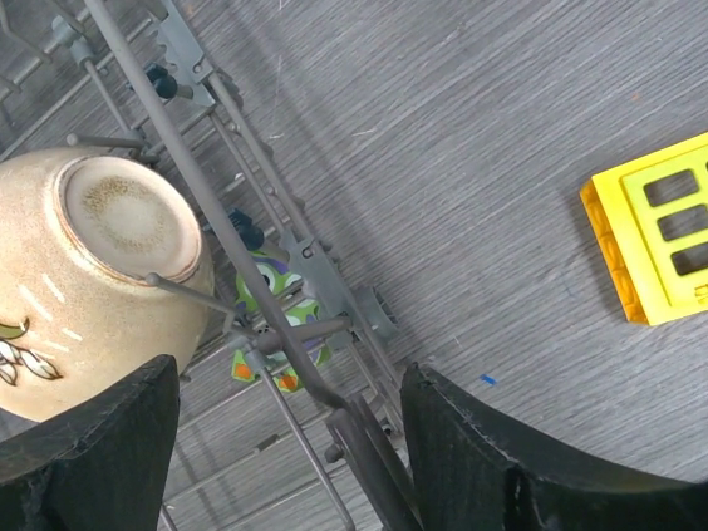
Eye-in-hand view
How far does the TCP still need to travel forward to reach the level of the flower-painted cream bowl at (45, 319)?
3.1 cm in the pointing direction.
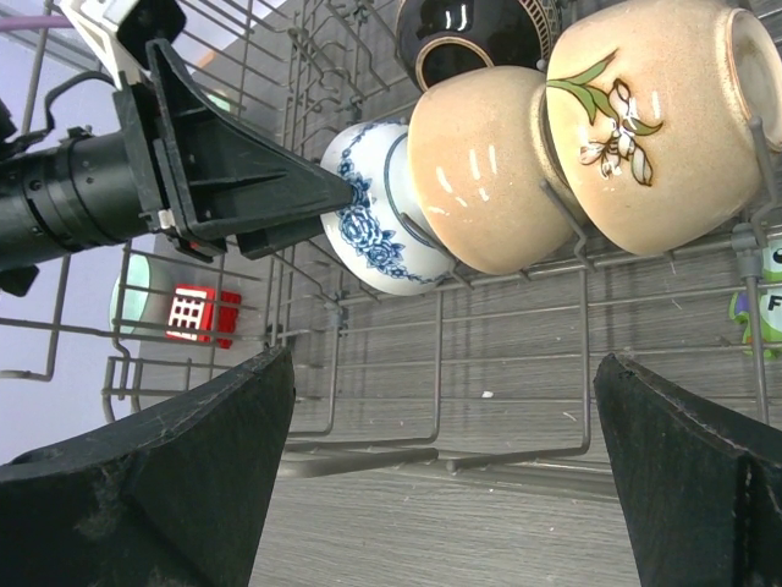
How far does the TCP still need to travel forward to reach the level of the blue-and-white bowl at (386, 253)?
13.9 cm in the pointing direction.
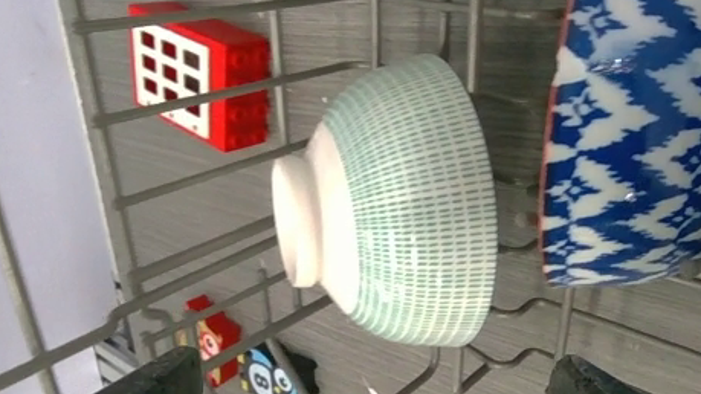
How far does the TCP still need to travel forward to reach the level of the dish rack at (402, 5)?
22.0 cm in the pointing direction.
